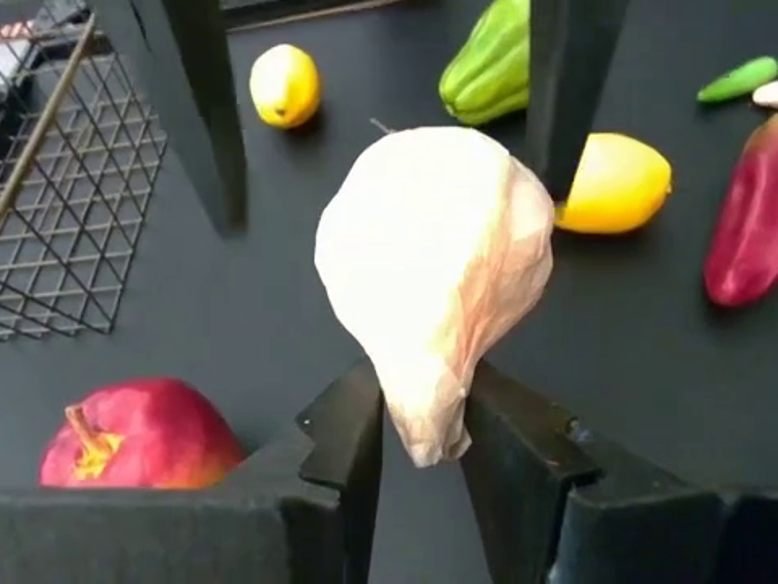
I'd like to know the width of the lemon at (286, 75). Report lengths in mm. 50 mm.
